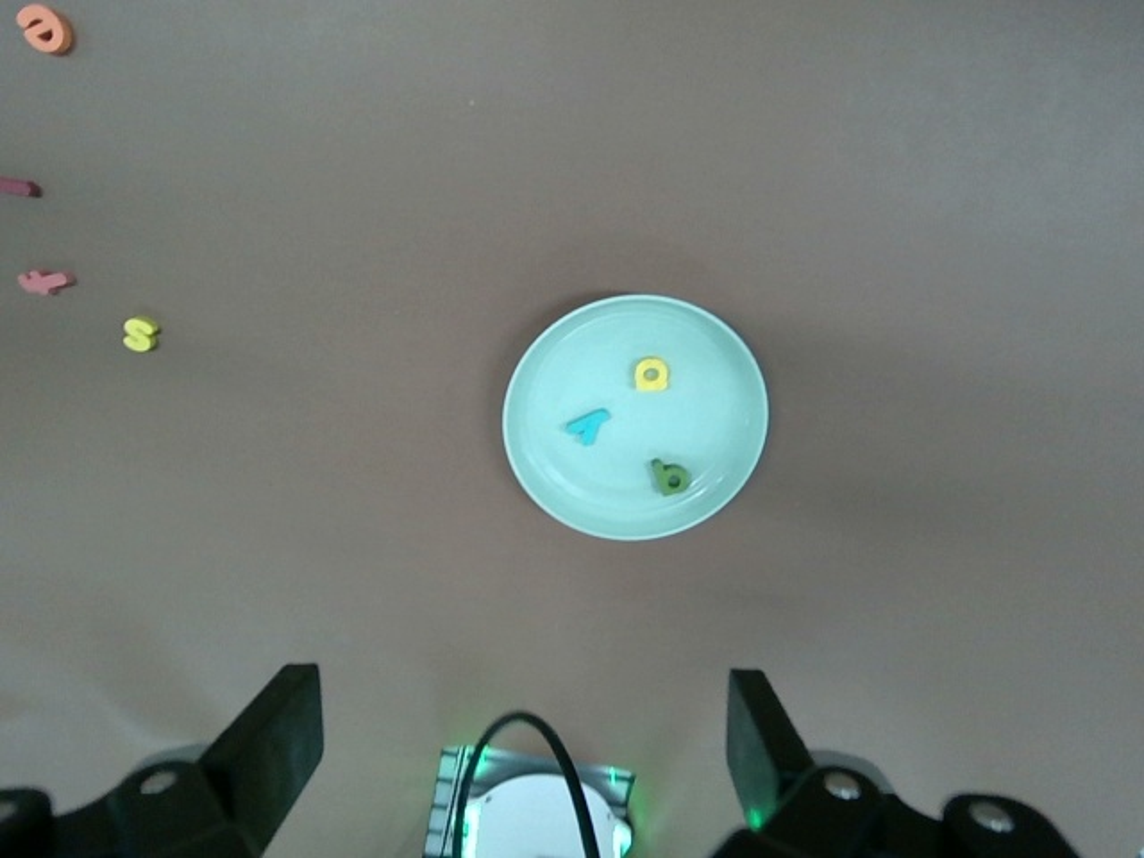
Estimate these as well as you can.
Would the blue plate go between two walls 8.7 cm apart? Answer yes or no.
no
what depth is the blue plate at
Roughly 53.8 cm.
